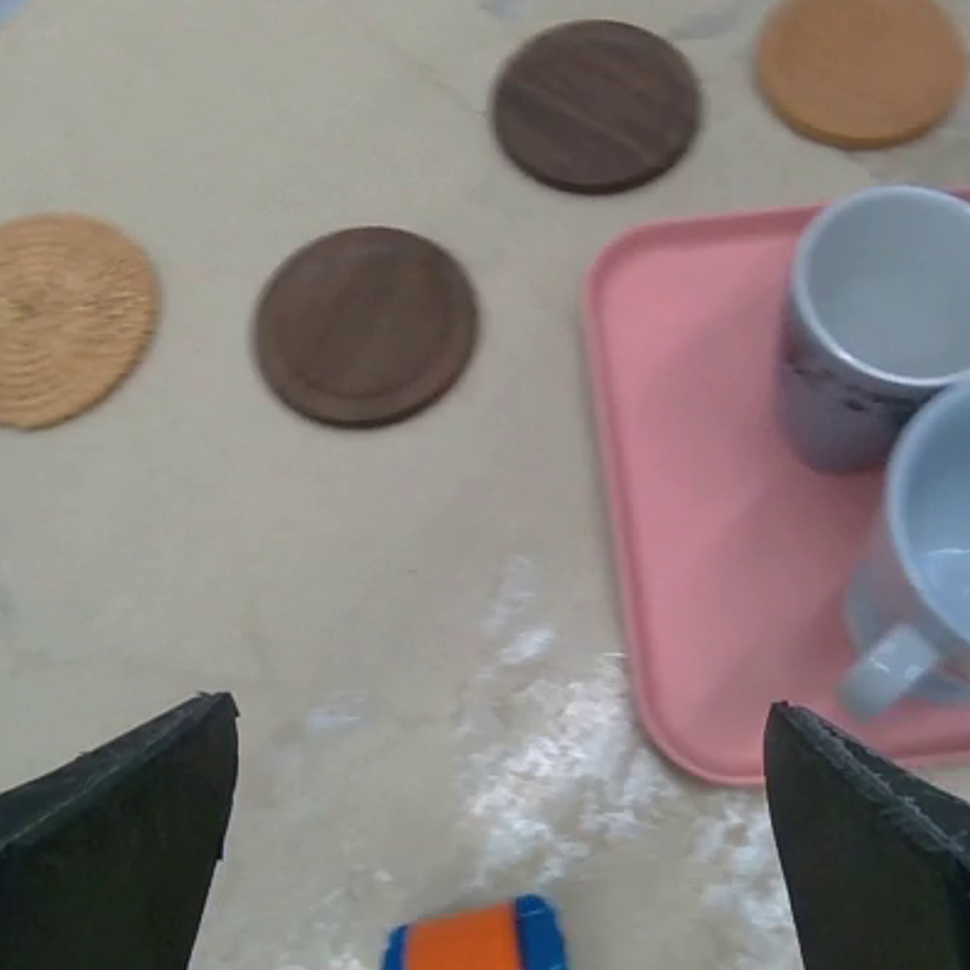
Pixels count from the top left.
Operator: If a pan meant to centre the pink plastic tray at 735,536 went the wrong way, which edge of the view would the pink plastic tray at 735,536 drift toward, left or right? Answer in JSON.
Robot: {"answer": "right"}
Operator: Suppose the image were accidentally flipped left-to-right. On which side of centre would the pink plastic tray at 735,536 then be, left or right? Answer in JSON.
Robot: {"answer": "left"}
